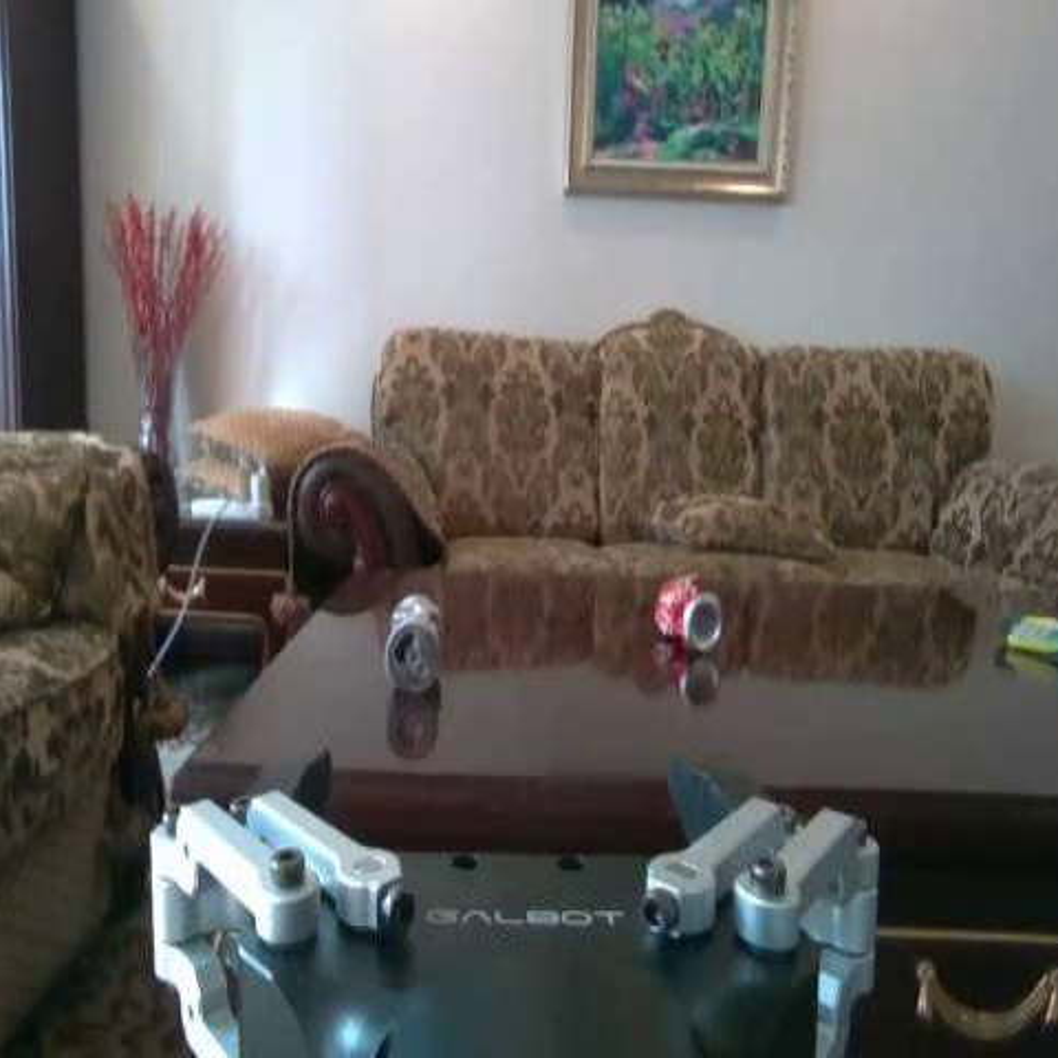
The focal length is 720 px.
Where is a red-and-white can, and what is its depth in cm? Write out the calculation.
Location: (688, 611)
Edges: (688, 576), (688, 649)
Span in the image = 649 - 576 = 73 px
Actual span: about 9.7 cm
Distance = focal length * actual span / span in the image = 720 * 9.7 / 73 = 95.7 cm
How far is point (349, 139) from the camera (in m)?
2.615
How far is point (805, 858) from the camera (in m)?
0.137
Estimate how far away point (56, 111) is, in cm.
246.6
